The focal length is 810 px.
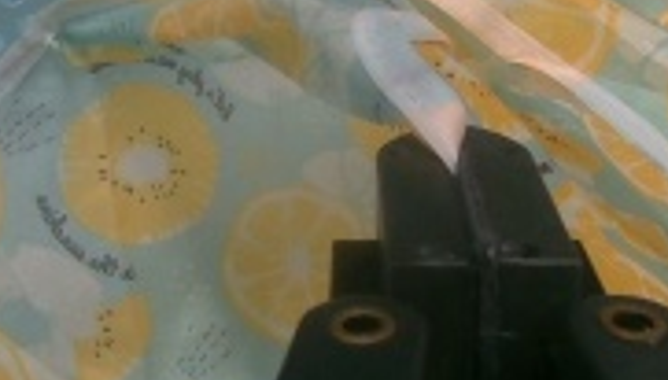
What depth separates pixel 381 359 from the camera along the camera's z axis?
0.067 metres

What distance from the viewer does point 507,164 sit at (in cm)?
10.1

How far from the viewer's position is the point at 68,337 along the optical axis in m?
0.228

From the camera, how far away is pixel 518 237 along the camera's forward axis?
0.082 m

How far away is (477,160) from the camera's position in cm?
10.2

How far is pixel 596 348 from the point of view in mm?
68

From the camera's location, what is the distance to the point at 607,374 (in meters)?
0.064
